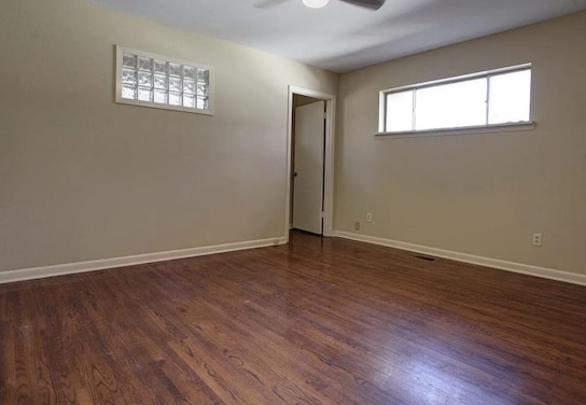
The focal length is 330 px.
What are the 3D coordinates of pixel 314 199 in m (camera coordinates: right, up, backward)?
(0.34, 0.05, -5.37)

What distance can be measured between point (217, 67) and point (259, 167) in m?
1.29

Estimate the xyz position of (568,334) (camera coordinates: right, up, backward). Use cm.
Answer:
(165, -79, -198)

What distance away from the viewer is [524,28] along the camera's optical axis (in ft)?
10.5

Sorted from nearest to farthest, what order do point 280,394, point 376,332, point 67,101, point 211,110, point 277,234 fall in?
point 280,394 < point 376,332 < point 67,101 < point 211,110 < point 277,234

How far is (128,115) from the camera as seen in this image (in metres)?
3.35

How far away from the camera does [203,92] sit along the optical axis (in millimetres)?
3826

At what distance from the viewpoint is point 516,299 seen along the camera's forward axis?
255cm

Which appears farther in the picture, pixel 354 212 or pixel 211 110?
pixel 354 212

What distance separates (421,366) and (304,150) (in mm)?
4253

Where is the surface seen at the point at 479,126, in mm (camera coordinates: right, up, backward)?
(2027, 826, -3540)

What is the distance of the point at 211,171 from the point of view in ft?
13.0

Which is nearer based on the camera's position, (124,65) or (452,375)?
(452,375)

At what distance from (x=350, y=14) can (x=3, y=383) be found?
3507mm

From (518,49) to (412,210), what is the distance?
206 centimetres

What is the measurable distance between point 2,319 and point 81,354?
837 mm

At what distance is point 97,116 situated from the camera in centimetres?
318

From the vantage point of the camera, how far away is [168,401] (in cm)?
141

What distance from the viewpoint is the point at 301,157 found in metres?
5.61

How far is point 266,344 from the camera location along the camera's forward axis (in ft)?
6.22

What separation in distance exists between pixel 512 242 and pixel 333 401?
2.90 meters

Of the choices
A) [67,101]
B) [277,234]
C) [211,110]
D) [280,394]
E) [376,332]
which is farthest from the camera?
[277,234]

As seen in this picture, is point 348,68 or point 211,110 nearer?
point 211,110
